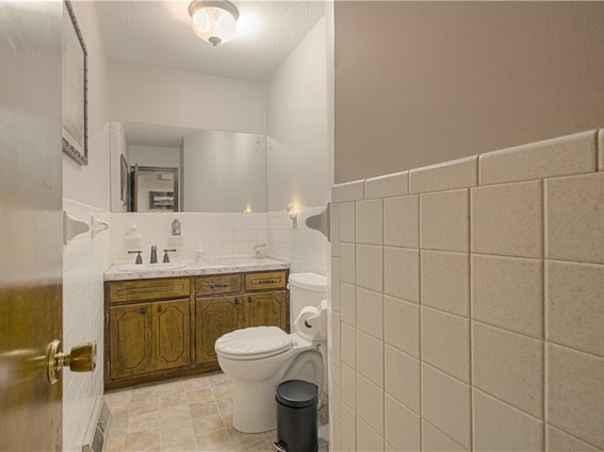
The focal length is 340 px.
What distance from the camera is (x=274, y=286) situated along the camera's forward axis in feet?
8.99

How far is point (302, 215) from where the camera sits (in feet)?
8.48

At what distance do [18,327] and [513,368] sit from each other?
0.71 meters

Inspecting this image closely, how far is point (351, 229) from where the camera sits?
95 centimetres

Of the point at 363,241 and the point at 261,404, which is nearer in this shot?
the point at 363,241

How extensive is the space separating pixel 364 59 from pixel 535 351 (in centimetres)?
75

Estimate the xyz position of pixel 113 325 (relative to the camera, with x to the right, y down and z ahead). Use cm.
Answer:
(-126, 66, 224)

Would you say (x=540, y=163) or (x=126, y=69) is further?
(x=126, y=69)

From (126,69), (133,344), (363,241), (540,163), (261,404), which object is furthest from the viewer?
(126,69)

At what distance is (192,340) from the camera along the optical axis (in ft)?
8.14

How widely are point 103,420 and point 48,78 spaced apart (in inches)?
76.2

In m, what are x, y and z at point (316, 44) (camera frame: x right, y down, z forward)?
(0.10, -1.24, 2.35)

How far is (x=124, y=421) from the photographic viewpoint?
75.9 inches

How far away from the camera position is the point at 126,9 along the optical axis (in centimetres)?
210

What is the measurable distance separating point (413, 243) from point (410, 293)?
0.11 metres

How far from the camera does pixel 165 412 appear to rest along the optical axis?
2030 millimetres

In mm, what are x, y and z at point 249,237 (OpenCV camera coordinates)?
(-493, 109, 3203)

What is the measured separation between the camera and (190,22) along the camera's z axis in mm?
2270

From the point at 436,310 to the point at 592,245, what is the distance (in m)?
0.29

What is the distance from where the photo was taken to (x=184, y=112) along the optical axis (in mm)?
2979

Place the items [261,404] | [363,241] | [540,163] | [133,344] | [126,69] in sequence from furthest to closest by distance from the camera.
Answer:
[126,69], [133,344], [261,404], [363,241], [540,163]

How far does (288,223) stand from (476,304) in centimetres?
227

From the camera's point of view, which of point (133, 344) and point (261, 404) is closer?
point (261, 404)
